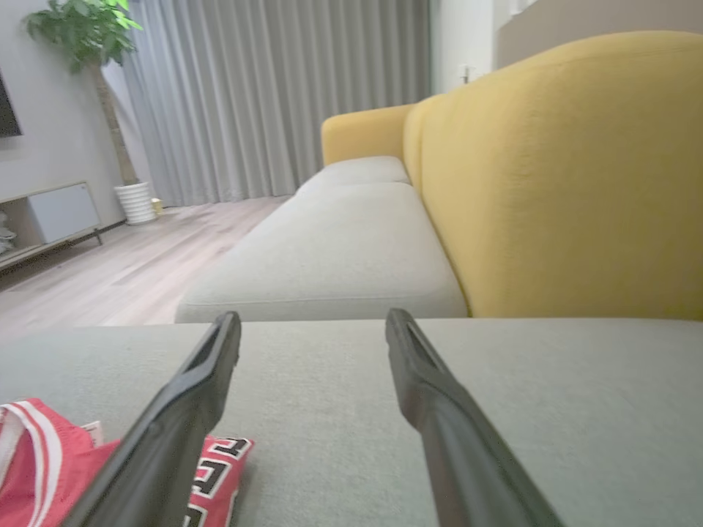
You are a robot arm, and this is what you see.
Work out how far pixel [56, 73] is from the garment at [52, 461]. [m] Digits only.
3.76

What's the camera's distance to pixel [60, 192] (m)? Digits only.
2.31

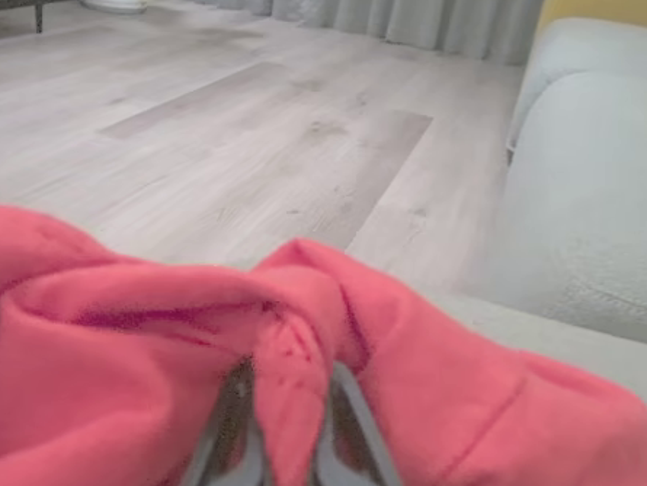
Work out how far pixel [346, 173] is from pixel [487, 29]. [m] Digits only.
2.24

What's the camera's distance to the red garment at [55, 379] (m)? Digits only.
0.09

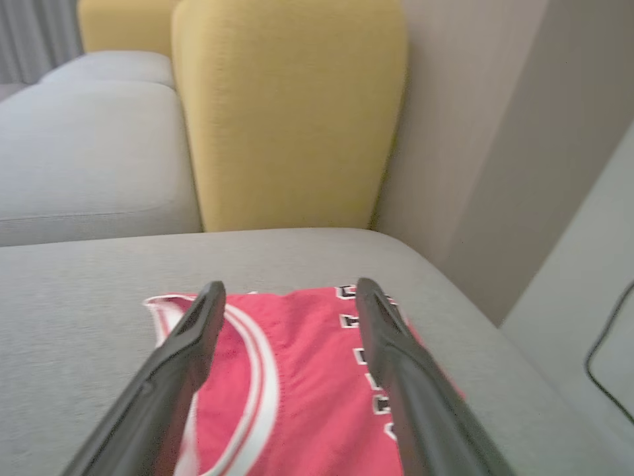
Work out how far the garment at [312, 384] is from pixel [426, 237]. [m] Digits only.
0.38

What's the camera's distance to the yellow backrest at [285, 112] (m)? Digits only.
0.46

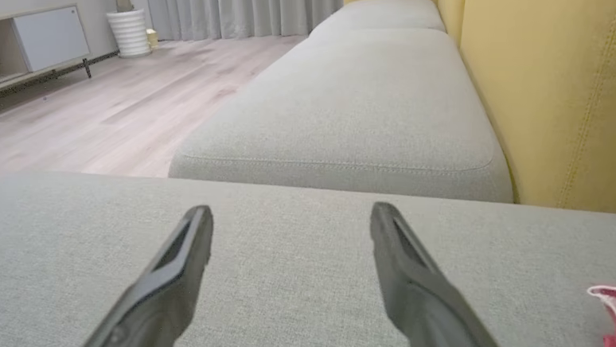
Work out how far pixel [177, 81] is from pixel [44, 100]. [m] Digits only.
0.82

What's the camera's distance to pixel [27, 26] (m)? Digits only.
2.25

